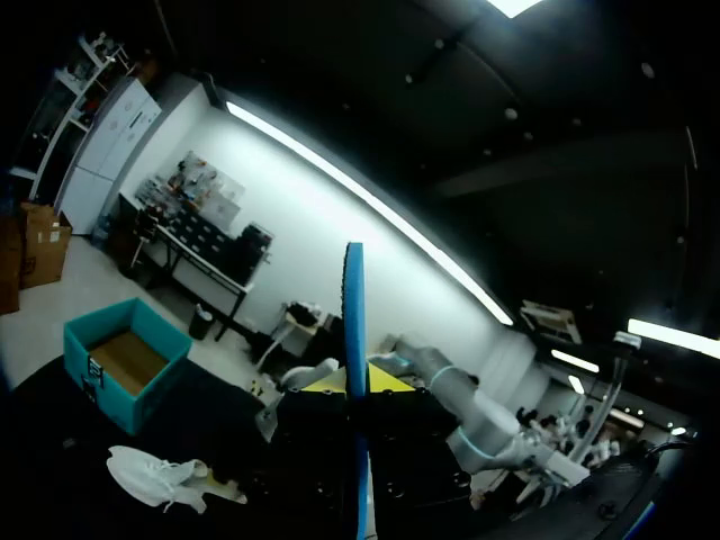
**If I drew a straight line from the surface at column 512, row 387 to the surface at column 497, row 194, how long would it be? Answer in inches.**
168.4

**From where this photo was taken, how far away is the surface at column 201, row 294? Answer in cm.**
269.7

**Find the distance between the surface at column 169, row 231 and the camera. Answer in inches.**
83.5

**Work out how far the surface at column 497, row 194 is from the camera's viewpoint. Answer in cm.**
244.0

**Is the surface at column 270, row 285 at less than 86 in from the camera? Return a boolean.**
False

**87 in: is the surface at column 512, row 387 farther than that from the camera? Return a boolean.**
True

